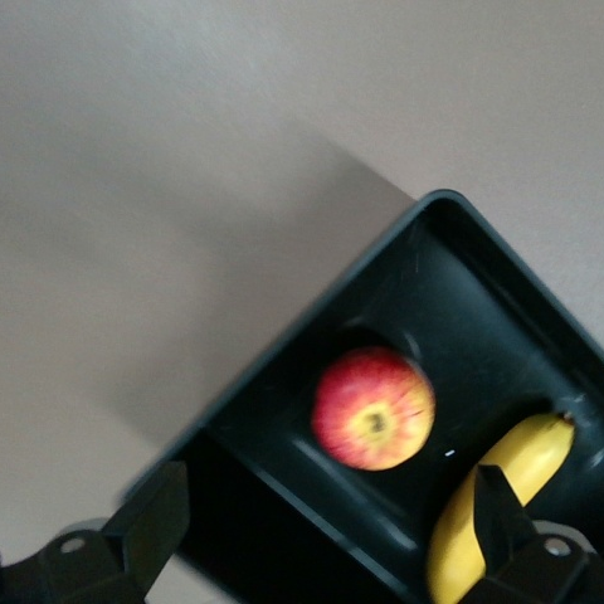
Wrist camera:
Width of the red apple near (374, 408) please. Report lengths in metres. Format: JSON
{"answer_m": 0.070}
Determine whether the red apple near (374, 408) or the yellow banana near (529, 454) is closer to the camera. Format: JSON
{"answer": "red apple"}
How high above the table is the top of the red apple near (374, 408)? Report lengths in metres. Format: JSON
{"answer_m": 0.070}
